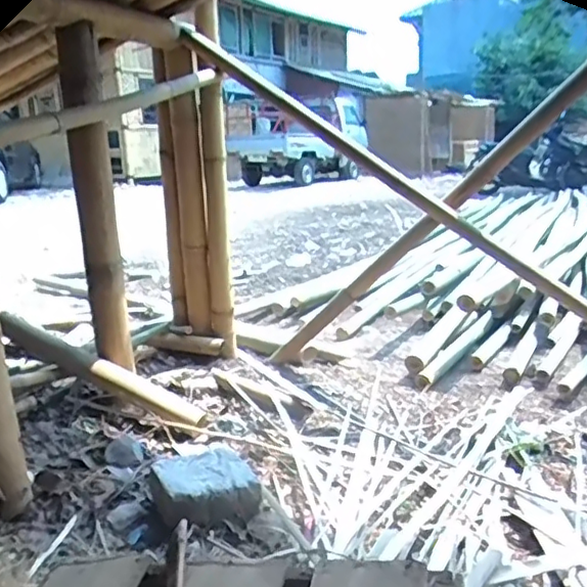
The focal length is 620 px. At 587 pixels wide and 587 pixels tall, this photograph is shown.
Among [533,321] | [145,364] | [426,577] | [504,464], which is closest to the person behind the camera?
[426,577]

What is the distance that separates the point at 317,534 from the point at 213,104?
4.384 ft

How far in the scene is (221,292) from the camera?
215.9 cm

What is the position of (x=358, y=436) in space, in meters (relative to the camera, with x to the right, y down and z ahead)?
(0.173, 0.380, 1.647)

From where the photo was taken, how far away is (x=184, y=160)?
2079 millimetres

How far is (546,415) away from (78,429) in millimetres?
1310

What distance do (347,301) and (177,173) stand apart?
0.73m

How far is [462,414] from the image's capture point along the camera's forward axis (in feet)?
5.84

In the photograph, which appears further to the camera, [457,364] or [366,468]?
[457,364]

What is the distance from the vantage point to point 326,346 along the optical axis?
231.5 cm

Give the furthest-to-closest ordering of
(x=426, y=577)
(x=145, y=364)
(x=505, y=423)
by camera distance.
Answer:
(x=145, y=364)
(x=505, y=423)
(x=426, y=577)

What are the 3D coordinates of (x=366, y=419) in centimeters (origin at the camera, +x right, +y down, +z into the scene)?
(20.4, 35.3, 172.9)

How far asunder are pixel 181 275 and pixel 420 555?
134.3 centimetres

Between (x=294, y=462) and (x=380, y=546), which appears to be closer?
(x=380, y=546)

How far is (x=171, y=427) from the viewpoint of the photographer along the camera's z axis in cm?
162.3

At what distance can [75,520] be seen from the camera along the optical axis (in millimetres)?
1289

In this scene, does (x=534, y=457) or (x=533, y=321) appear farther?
(x=533, y=321)

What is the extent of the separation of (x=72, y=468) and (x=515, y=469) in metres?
1.05

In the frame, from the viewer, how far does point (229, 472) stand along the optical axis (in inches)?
51.59

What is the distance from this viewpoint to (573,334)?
7.370 feet

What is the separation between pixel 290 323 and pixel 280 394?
979 mm

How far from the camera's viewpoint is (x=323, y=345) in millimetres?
2311

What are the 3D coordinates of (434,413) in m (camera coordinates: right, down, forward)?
(0.412, 0.352, 1.811)
